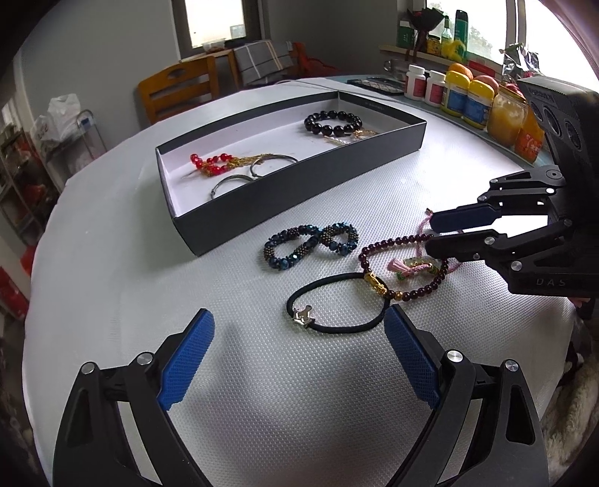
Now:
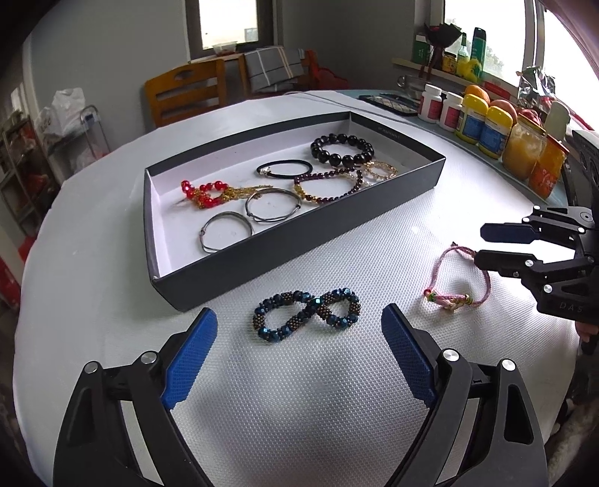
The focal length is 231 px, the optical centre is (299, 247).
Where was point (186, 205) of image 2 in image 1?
[195, 176]
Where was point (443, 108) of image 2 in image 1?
[427, 85]
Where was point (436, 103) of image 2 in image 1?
[420, 81]
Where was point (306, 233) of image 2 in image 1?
[306, 179]
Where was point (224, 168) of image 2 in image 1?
[227, 144]
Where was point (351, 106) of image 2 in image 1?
[340, 89]
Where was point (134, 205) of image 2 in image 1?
[144, 183]
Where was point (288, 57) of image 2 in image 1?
[277, 49]
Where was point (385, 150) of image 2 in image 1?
[372, 122]
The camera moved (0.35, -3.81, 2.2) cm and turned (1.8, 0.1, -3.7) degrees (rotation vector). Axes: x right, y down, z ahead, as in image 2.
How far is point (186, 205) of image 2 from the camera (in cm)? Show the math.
Same point in image 1: (195, 176)
Lens distortion: too large to triangulate
Depth ≈ 21.6 cm
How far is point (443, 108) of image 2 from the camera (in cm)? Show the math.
Same point in image 1: (427, 85)
Lens distortion: too large to triangulate
Depth ≈ 37.7 cm
